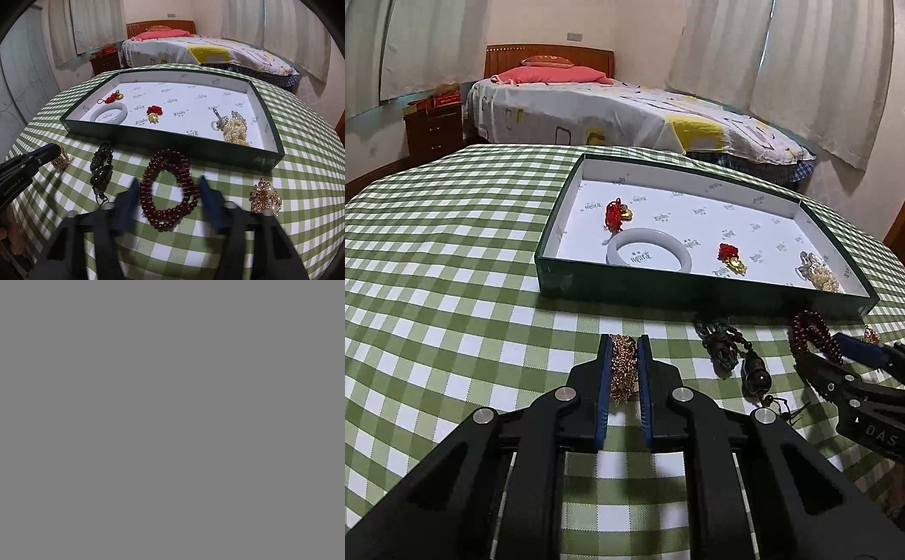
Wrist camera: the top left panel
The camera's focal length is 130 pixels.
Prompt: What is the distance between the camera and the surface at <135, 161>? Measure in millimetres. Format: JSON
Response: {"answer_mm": 150}

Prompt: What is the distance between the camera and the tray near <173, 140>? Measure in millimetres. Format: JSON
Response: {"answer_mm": 130}

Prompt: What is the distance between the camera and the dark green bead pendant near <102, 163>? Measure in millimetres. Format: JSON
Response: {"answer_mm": 144}

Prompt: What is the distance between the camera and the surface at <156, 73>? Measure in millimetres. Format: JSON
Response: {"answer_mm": 284}

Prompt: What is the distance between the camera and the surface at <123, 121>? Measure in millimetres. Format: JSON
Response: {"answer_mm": 201}

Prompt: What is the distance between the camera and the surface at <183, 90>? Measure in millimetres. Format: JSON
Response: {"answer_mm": 255}

